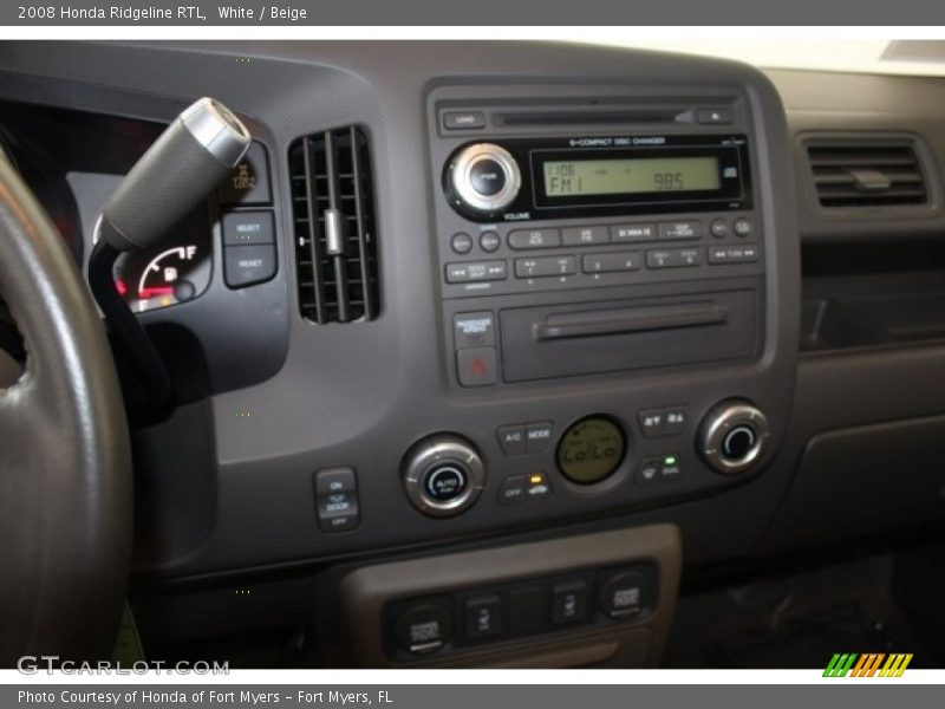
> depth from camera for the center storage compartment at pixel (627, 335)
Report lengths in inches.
31.9 inches from the camera.
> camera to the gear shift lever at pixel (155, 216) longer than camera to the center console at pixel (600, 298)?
No
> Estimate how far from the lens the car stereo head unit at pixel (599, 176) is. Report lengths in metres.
I'd estimate 0.798 metres.
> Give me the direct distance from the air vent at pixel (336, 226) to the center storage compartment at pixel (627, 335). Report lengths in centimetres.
approx 22.2 centimetres
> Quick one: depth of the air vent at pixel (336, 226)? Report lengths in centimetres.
74.9 centimetres, roughly.
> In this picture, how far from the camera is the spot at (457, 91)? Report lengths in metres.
I'd estimate 0.768 metres.
